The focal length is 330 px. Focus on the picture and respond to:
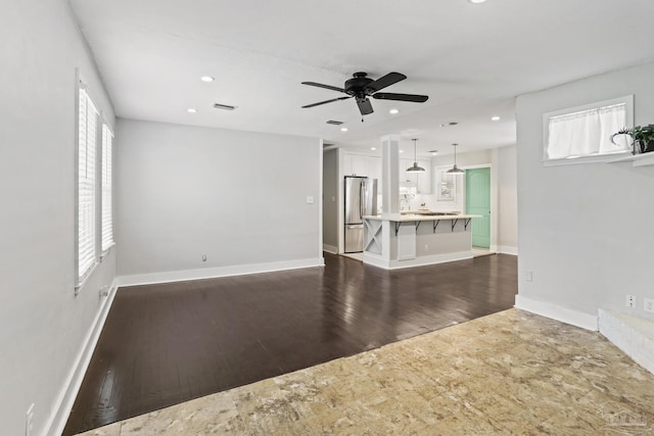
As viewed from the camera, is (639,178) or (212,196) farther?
(212,196)

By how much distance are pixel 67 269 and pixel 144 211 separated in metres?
3.17

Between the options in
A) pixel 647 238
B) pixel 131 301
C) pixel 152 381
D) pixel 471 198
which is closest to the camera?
pixel 152 381

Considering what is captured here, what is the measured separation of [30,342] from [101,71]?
9.04 ft

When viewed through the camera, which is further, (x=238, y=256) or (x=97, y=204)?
(x=238, y=256)

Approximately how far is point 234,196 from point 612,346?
5.27 meters

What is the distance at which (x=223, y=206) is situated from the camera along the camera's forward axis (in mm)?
5727

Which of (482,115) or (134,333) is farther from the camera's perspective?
(482,115)

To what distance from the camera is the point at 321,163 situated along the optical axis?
6.68 meters

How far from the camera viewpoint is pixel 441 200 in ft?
31.2

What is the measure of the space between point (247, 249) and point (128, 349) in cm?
315

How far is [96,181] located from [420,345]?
345 centimetres

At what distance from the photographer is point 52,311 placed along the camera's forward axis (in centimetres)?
186

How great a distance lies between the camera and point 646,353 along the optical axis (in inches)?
102

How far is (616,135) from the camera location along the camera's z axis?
311cm

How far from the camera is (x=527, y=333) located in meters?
3.25

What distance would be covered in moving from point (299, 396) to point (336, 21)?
2.61 meters

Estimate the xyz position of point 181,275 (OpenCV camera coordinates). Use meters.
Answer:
(-2.37, 0.93, 5.41)

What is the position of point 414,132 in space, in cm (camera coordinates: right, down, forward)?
(160, -157, 609)

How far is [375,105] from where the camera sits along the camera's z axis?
14.5 feet

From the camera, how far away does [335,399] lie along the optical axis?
2.15 m

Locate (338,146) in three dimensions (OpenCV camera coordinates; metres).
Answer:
(0.27, -1.67, 7.77)

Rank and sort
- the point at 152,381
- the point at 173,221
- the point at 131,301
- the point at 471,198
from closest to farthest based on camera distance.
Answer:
the point at 152,381 < the point at 131,301 < the point at 173,221 < the point at 471,198
